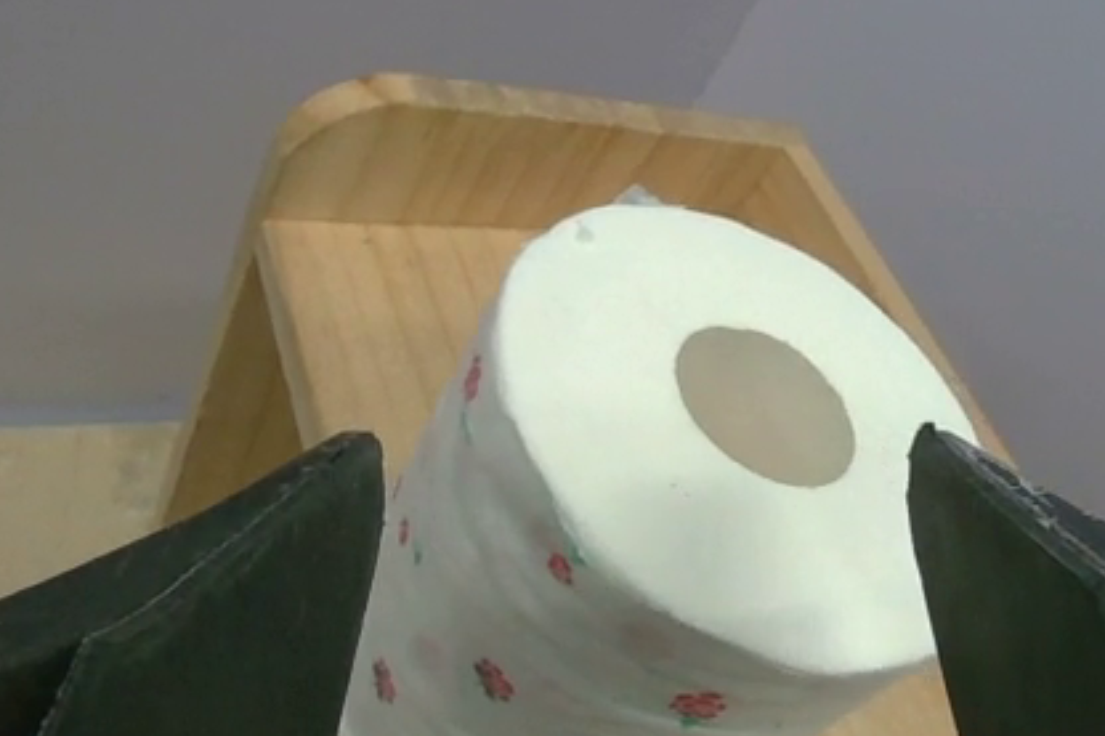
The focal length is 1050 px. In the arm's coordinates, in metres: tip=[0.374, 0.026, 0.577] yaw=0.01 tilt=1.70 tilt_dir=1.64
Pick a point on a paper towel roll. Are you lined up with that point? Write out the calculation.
Paper towel roll: at (646, 559)
Going straight down, the gripper lands at: (548, 561)
Offset right in the picture ~ 0.012 m
Offset up in the picture ~ -0.004 m
Picture right, in the arm's axes = (cos(yaw), sin(yaw)) = (cos(0.01), sin(0.01)) = (1.000, 0.010)
Picture up, in the arm's axes = (-sin(yaw), cos(yaw)) = (-0.010, 1.000)
Move = offset right * picture right + offset up * picture up = 0.012 * (1.000, 0.010) + (-0.004) * (-0.010, 1.000) = (0.012, -0.004) m
New position = tip + move = (0.374, 0.026) + (0.012, -0.004) = (0.386, 0.022) m
Length of the move = sqrt(0.012**2 + (-0.004)**2) = 0.013 m
Lined up (within 0.02 m)? 0.013 < 0.02, so yes
